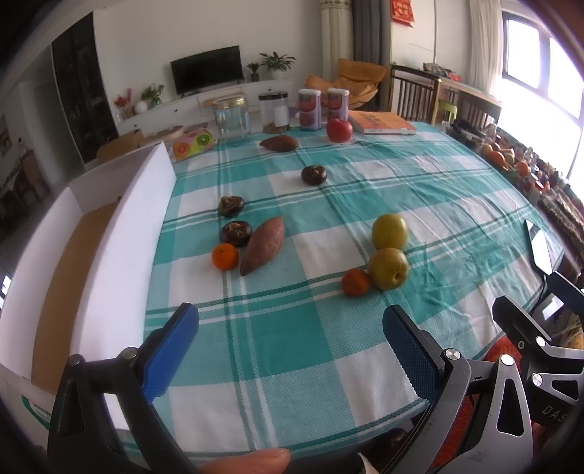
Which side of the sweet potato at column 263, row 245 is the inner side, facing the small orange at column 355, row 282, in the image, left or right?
right
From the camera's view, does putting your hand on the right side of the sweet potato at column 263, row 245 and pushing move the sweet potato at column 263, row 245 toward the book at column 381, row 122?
no
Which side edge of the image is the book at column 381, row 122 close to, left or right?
right
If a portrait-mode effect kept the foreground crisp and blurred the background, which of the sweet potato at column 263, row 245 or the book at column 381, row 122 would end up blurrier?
the book
